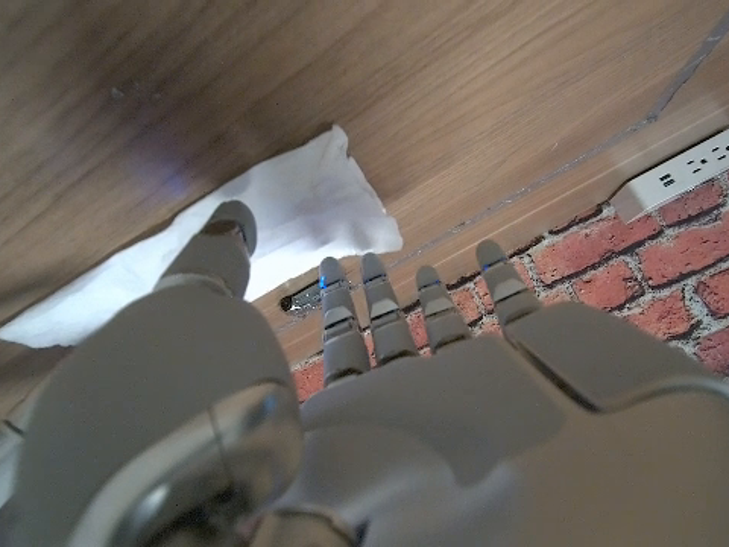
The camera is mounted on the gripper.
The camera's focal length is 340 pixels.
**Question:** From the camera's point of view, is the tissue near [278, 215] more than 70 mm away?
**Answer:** yes

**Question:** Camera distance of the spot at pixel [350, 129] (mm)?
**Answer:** 155 mm

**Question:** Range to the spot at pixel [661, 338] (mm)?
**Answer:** 518 mm

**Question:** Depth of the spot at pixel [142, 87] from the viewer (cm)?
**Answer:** 10.1 cm

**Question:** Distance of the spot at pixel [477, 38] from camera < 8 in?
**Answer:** yes

